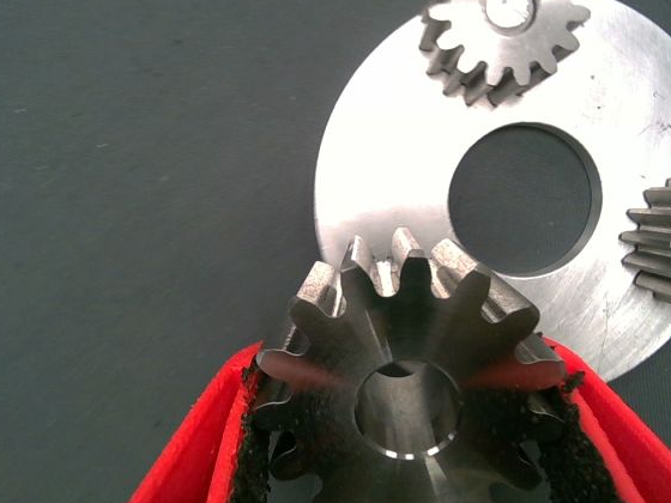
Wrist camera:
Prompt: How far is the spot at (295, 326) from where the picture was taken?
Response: The depth of the spot at (295, 326) is 76 mm.

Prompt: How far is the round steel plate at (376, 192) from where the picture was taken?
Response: The depth of the round steel plate at (376, 192) is 151 mm.

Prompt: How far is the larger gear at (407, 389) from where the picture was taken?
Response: The depth of the larger gear at (407, 389) is 90 mm.

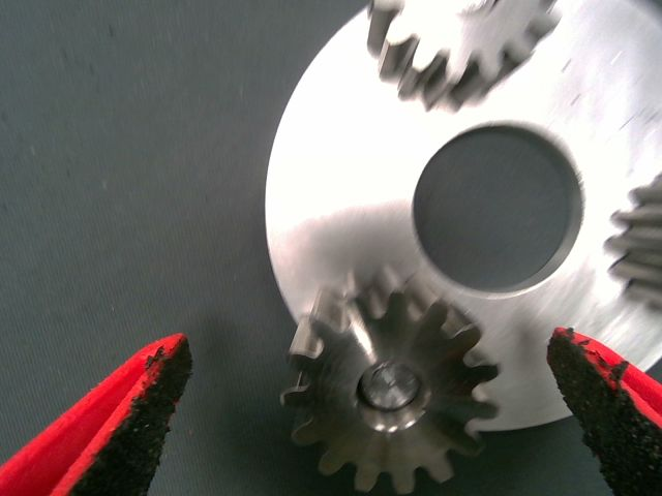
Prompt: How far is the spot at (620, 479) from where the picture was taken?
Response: The depth of the spot at (620, 479) is 72 mm.

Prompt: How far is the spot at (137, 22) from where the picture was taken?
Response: The depth of the spot at (137, 22) is 121 mm.

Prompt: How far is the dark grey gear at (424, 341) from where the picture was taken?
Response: The depth of the dark grey gear at (424, 341) is 90 mm.

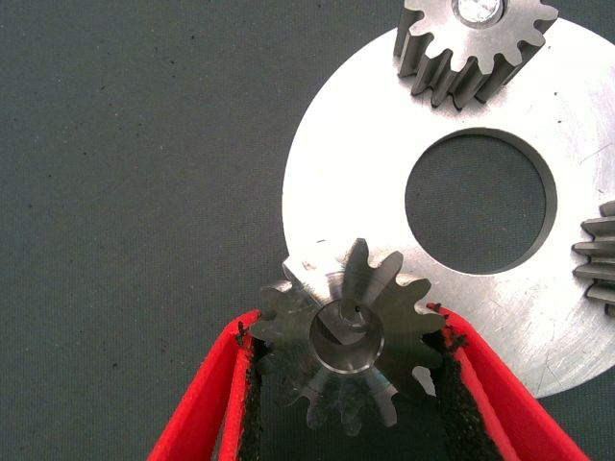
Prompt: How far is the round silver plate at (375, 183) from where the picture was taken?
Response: The depth of the round silver plate at (375, 183) is 133 mm.

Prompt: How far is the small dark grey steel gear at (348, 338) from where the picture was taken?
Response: The depth of the small dark grey steel gear at (348, 338) is 88 mm.

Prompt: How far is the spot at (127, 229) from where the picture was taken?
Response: The depth of the spot at (127, 229) is 148 mm.

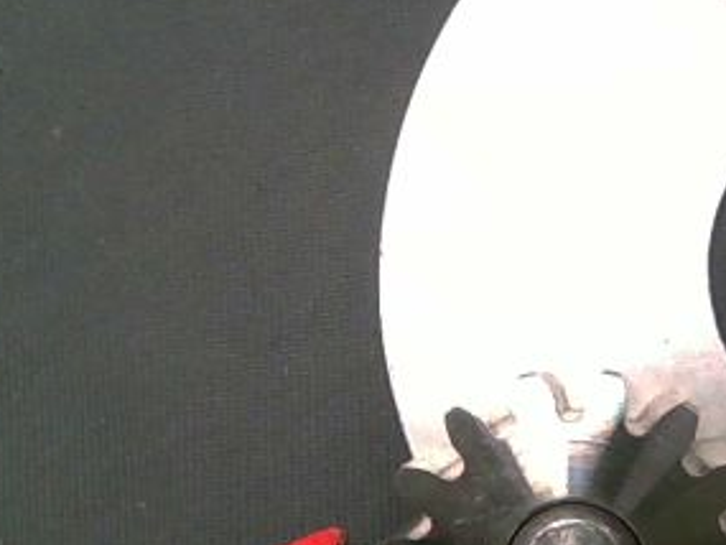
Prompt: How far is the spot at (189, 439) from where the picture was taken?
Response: The depth of the spot at (189, 439) is 145 mm.

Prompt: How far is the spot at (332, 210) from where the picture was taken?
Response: The depth of the spot at (332, 210) is 143 mm.

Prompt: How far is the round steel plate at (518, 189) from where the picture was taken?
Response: The depth of the round steel plate at (518, 189) is 130 mm.

